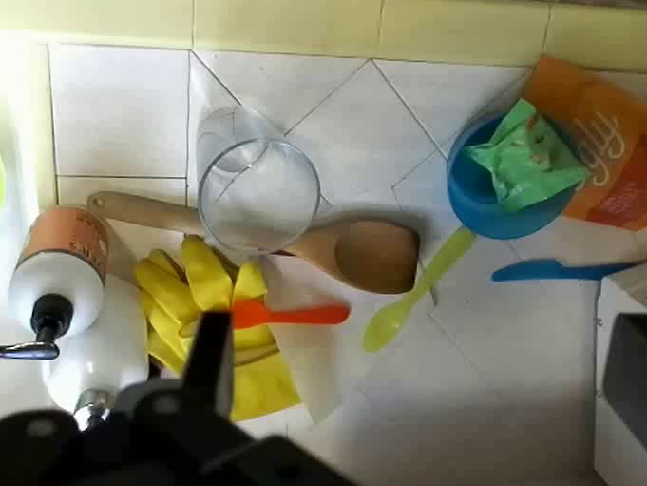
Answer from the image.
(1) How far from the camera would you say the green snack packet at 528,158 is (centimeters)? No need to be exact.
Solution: around 61 centimeters
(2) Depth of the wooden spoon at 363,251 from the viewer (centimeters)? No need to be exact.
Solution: around 66 centimeters
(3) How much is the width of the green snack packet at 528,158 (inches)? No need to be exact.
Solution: around 3 inches
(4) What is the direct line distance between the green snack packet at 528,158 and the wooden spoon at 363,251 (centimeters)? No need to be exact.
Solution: around 17 centimeters
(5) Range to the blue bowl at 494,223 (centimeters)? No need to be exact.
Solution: around 65 centimeters
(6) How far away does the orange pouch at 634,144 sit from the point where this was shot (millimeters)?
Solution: around 646 millimeters
